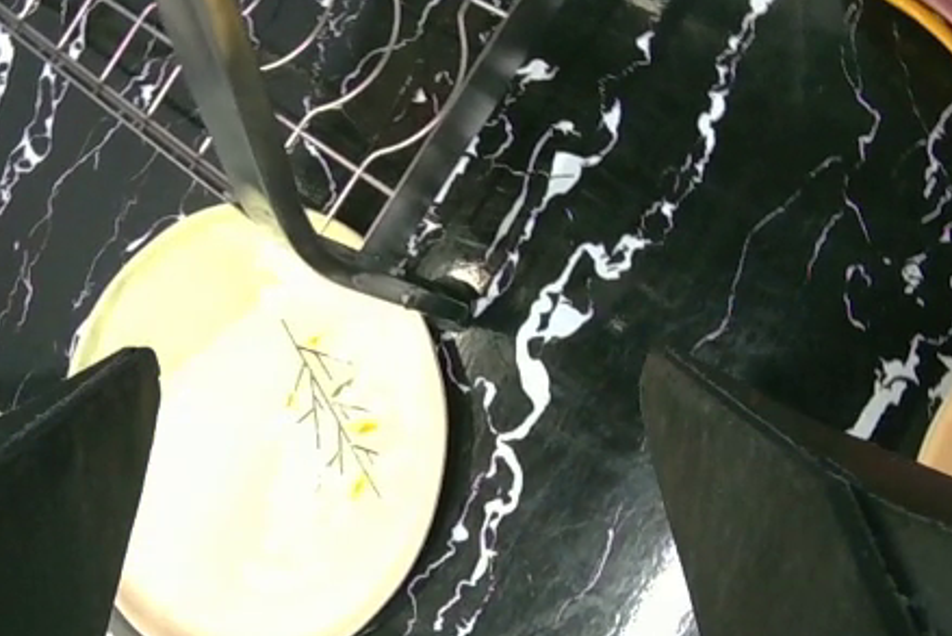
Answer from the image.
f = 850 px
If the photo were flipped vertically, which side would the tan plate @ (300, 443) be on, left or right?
left
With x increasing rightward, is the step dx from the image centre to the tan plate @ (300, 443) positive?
no
